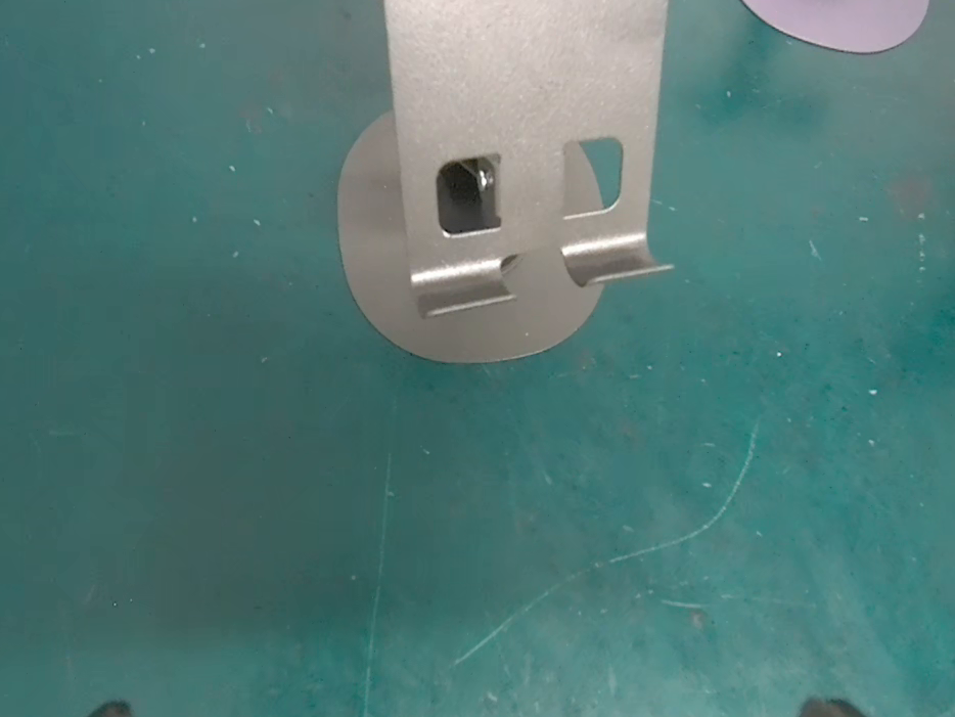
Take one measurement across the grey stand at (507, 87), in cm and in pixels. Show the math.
Actual span ≈ 5.7 cm
Endpoints: (393, 84), (658, 92)
Span in pixels = sqrt((658 - 393)^2 + (92 - 84)^2) = 265 px
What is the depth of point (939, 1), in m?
0.258
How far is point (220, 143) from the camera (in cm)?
20.9
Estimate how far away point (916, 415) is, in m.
0.214
